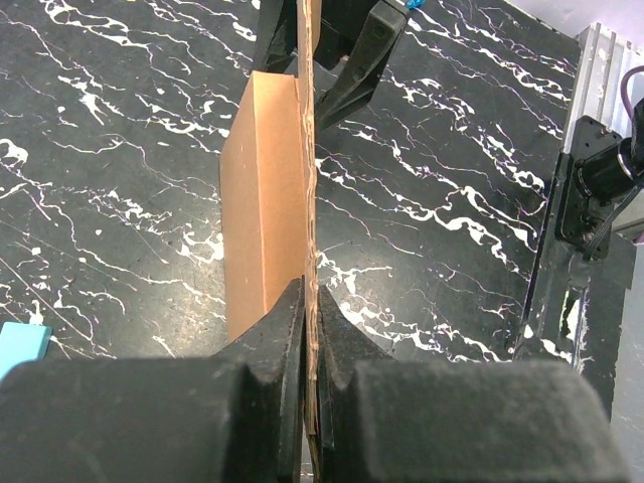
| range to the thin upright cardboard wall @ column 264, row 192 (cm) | 25 |
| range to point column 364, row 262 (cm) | 39 |
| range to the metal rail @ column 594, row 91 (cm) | 56 |
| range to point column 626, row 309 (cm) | 46 |
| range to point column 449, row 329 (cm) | 40 |
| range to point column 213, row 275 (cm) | 35 |
